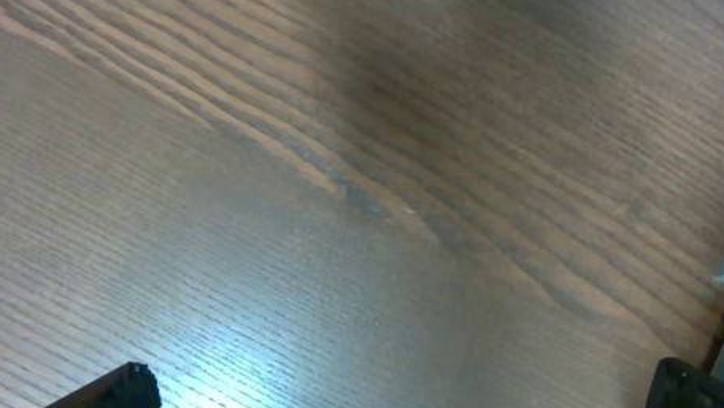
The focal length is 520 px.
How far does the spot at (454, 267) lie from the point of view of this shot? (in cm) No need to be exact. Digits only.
29
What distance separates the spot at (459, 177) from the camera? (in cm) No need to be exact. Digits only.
29
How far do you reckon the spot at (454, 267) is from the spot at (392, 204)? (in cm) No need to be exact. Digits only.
5
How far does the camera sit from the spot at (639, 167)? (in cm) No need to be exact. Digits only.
30
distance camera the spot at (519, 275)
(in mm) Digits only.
289
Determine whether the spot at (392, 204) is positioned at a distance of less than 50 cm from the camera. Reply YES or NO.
YES
